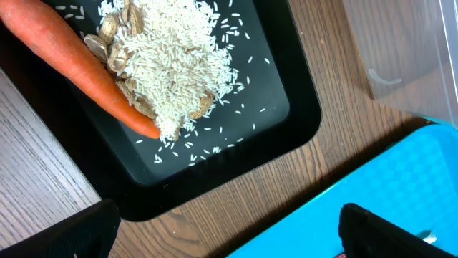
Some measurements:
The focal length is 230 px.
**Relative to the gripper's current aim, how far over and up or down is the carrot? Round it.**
I'd say 13 centimeters to the left and 7 centimeters up.

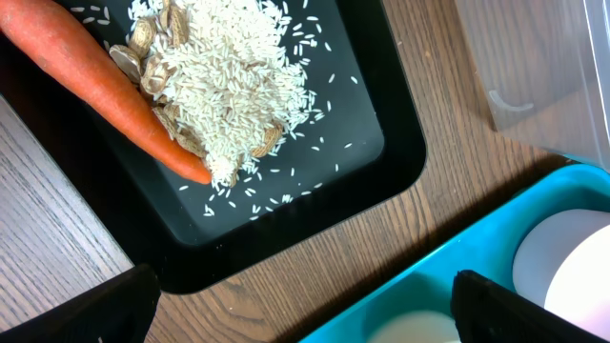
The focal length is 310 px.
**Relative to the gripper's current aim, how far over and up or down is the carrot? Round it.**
I'd say 13 centimeters to the left and 7 centimeters up.

